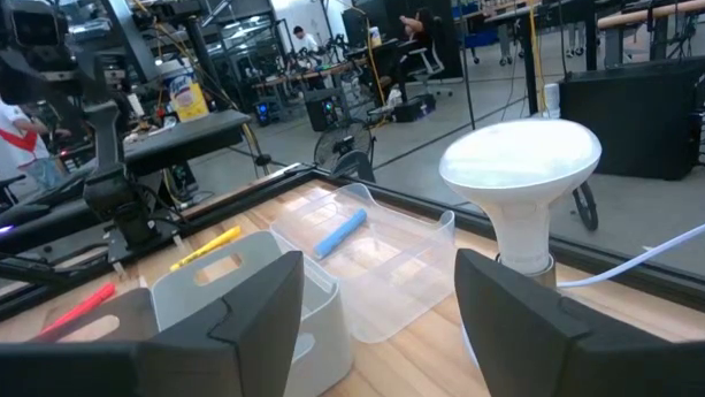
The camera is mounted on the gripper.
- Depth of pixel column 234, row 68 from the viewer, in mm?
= 4255
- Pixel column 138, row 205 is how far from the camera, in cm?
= 66.8
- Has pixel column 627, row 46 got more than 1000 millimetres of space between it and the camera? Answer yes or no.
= Yes.
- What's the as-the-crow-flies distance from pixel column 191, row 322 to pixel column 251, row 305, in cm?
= 1.1
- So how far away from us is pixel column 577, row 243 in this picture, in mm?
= 373
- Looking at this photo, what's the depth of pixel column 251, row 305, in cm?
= 7.0
